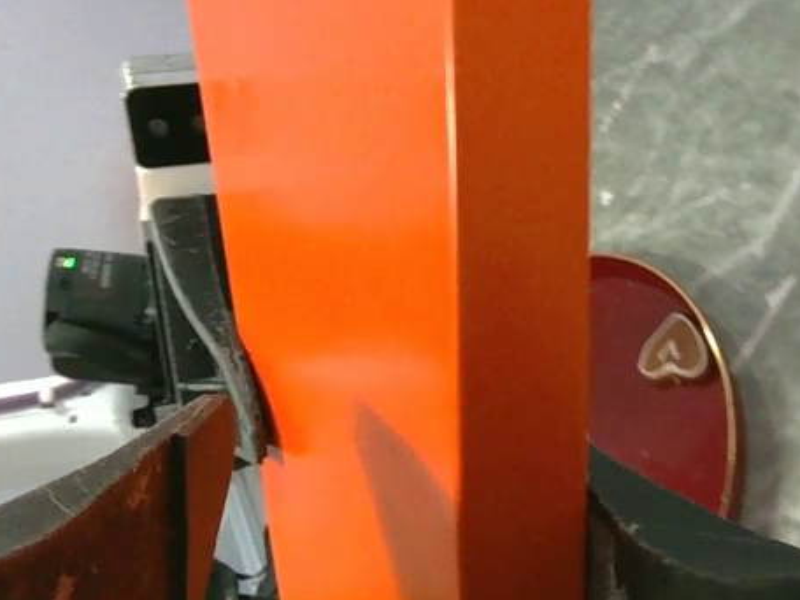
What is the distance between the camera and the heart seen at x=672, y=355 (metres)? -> 0.463 m
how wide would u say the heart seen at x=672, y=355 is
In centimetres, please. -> 3.9 cm
